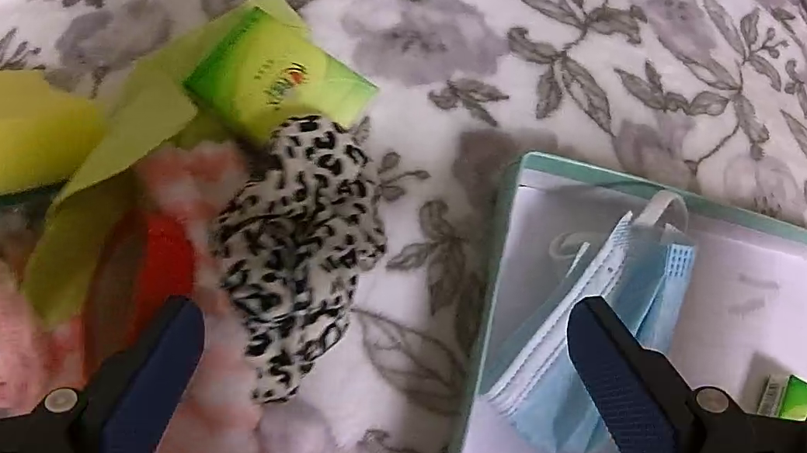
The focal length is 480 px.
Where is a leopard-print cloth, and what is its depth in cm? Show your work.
Pixel: (296, 240)
Opposite edges: (221, 213), (352, 299)
Apparent size = √((352 - 221)² + (299 - 213)²) = 157 px
True size ≈ 4.9 cm
Distance = focal length · true size / apparent size = 480 · 4.9 / 157 = 15.0 cm
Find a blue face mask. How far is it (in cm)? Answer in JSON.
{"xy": [641, 268], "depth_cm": 14.6}
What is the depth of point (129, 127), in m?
0.146
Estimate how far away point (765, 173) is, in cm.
21.2
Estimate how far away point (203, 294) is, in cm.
12.4
